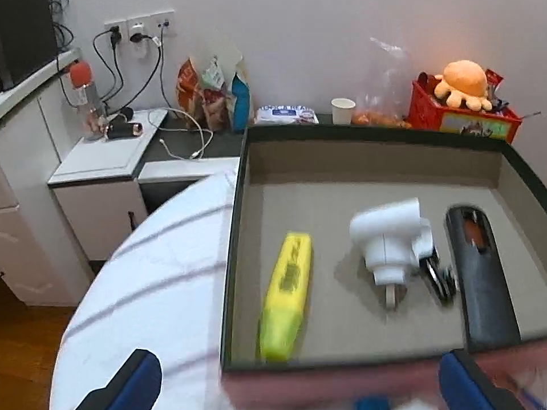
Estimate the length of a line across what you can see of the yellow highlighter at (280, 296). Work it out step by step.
Real size ≈ 2.8 cm
Edge pixels: (265, 294), (307, 300)
Size in the image = √((307 − 265)² + (300 − 294)²) = 42 px
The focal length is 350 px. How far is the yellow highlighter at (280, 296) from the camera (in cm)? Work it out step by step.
Distance = focal length × real size / size in the image = 350 × 2.8 / 42 = 23.3 cm
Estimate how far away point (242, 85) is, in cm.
91.3
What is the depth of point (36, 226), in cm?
79.2
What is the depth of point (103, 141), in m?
0.947
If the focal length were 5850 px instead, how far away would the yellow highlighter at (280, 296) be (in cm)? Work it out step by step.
Distance = focal length × real size / size in the image = 5850 × 2.8 / 42 = 390.0 cm
